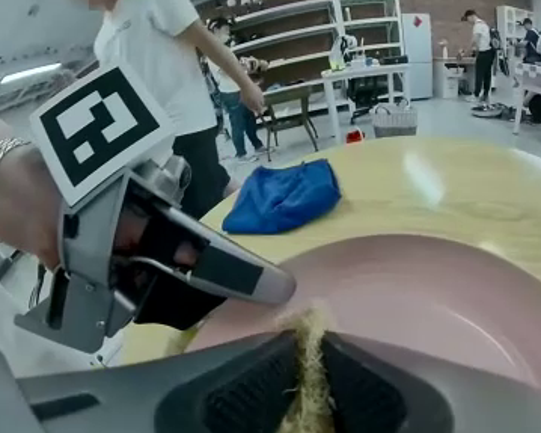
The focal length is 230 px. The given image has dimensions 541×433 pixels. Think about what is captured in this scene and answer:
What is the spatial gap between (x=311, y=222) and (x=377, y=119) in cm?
190.3

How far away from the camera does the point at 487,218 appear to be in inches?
6.66

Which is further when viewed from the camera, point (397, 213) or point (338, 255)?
point (397, 213)

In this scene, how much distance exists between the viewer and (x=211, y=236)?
0.128m

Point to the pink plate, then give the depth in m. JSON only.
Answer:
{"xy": [470, 305], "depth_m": 0.122}

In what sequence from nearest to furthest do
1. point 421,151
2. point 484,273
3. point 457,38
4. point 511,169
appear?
point 484,273, point 511,169, point 421,151, point 457,38

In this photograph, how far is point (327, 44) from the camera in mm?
3517

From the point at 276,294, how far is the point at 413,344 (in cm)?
9.6

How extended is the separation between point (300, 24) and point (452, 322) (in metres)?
4.839

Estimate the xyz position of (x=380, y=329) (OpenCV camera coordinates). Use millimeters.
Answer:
(74, 79, 134)

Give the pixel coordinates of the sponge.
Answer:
(302, 417)

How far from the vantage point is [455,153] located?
0.280m

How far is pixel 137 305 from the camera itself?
133 mm

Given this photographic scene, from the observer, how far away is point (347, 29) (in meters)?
3.223

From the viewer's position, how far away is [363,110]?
3175 millimetres

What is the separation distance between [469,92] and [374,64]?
3.391 meters

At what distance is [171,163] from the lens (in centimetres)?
16.3

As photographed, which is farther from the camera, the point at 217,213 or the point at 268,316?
the point at 217,213

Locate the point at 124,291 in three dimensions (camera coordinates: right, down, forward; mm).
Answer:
(-91, 45, 128)
